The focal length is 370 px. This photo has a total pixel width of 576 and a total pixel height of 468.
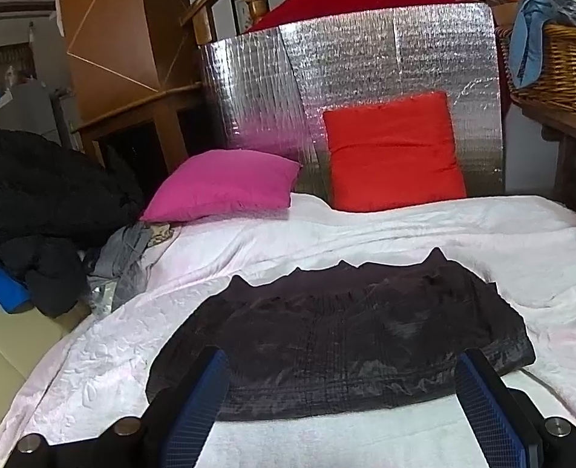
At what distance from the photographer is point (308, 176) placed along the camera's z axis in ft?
4.445

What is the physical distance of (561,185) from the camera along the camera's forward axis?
111.0 cm

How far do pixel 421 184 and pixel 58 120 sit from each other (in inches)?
189.76

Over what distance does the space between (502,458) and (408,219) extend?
2.891ft

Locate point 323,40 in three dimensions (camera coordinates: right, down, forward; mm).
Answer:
(101, -647, 1126)

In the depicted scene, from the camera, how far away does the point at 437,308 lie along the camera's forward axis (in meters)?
0.476

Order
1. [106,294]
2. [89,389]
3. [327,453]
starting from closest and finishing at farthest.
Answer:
1. [327,453]
2. [89,389]
3. [106,294]

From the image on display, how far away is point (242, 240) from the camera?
0.923m

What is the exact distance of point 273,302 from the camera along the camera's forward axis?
60.0cm

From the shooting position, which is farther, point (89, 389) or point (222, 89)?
point (222, 89)

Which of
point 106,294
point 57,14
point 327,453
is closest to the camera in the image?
point 327,453

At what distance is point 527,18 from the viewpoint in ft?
2.104

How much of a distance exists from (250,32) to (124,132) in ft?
1.795

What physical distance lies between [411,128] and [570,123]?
1.682ft

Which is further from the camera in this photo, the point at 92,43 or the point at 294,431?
the point at 92,43

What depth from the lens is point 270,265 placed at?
85.3 cm

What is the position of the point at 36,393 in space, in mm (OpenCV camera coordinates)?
(-544, 320, 600)

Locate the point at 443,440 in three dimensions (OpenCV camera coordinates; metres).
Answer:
(0.175, 0.242, 0.358)

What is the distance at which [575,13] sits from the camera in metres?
0.529

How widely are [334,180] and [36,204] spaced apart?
84.2 cm

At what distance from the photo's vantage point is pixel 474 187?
1228 mm

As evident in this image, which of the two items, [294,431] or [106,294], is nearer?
[294,431]

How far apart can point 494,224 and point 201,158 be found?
81.9 centimetres
